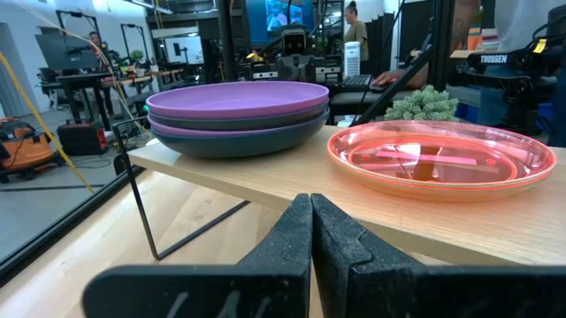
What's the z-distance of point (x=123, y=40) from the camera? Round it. 468cm
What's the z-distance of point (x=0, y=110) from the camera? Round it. 372cm
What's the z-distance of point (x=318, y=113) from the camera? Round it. 29cm
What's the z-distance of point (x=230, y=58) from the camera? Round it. 115cm
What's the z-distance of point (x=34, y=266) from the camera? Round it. 38cm
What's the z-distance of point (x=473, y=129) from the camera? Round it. 26cm
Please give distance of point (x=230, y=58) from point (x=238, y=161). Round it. 98cm
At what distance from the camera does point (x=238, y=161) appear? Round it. 27cm
